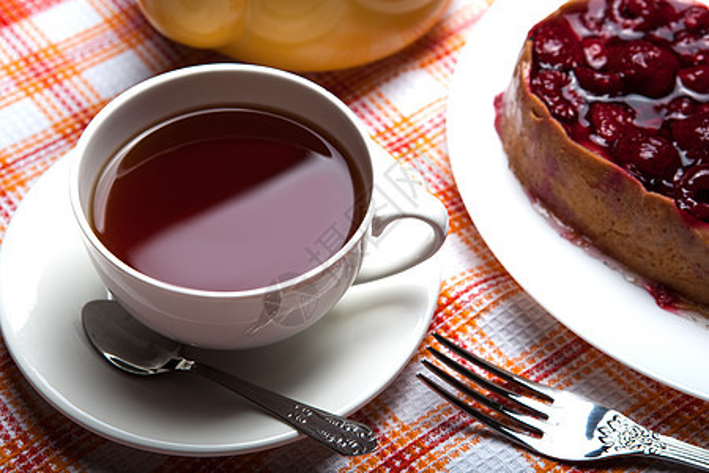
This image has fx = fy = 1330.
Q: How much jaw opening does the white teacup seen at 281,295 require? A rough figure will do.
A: 94 millimetres
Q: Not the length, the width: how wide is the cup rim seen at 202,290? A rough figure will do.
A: 99 millimetres
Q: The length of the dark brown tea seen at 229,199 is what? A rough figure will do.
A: 92 millimetres
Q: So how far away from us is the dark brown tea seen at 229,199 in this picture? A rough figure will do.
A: 451 millimetres
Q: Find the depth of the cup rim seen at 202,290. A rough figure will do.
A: 420 millimetres
